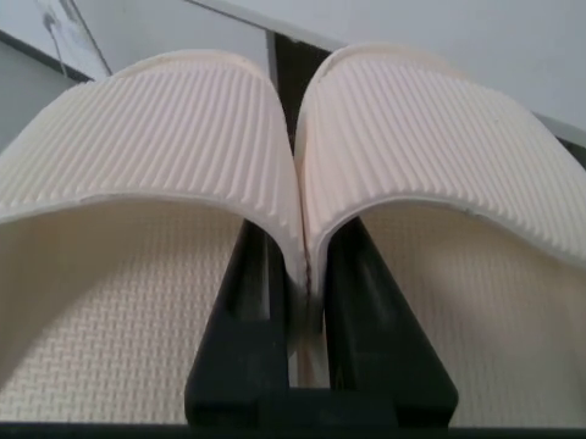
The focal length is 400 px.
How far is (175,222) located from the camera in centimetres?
16.0

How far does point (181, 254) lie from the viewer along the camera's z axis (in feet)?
0.51

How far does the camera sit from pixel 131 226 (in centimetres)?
15.7

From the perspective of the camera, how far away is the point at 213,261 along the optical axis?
5.94 inches

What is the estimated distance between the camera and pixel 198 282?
146 millimetres

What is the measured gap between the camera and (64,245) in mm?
145
